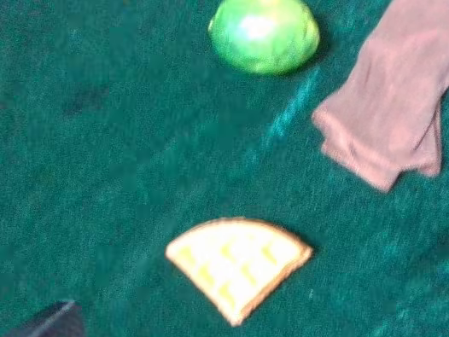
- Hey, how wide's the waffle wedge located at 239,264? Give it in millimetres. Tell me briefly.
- Just about 78 millimeters.
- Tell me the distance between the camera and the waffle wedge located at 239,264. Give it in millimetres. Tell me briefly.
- Approximately 413 millimeters.
